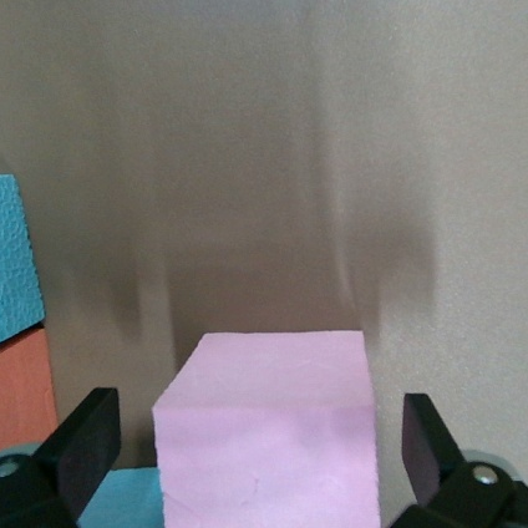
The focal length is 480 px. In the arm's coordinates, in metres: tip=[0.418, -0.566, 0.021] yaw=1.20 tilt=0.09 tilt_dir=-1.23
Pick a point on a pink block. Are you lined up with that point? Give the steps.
Pink block: at (264, 430)
Spot straight below the gripper: (262, 417)
Error right in the picture ≈ 0.005 m
Error up in the picture ≈ 0.015 m, ignoring height (the point only appears below the landing spot because of the viewpoint)
Picture right, in the arm's axes = (cos(yaw), sin(yaw)) = (cos(1.20), sin(1.20)) = (0.362, 0.932)
Picture up, in the arm's axes = (-sin(yaw), cos(yaw)) = (-0.932, 0.362)
Move = error right × picture right + error up × picture up = 0.005 × (0.362, 0.932) + 0.015 × (-0.932, 0.362) = (-0.012, 0.010) m
Target = tip + move = (0.418, -0.566) + (-0.012, 0.010) = (0.406, -0.556) m
Length of the move = √((-0.012)² + 0.010²) = 0.016 m
Lined up (within 0.02 m)? 0.016 < 0.02, so yes
